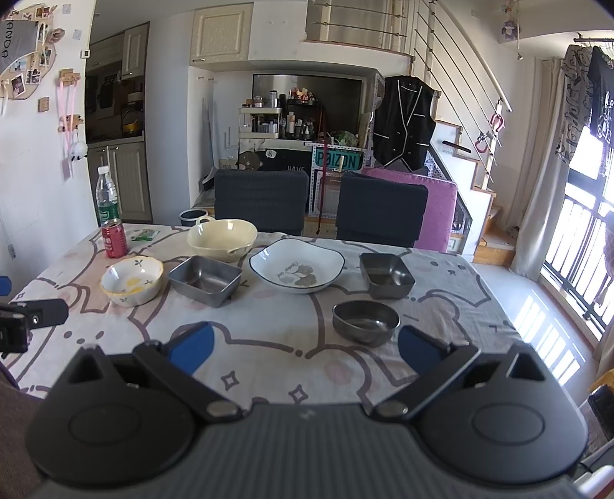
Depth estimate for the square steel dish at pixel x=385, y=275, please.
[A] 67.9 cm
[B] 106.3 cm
A

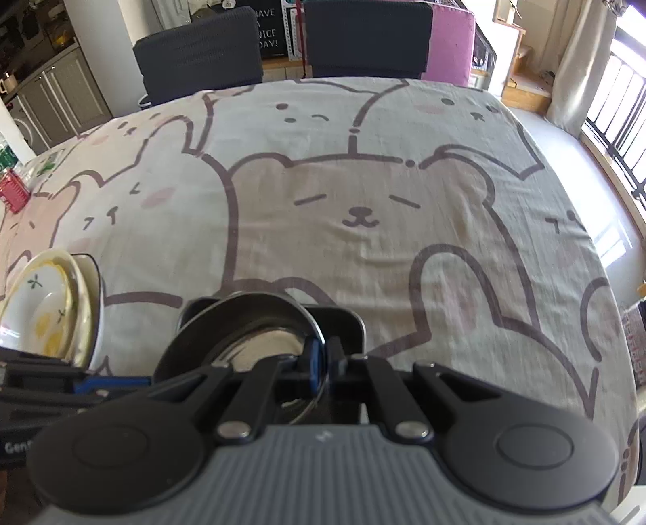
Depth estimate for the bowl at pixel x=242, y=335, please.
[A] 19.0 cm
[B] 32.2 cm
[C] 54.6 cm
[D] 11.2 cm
A

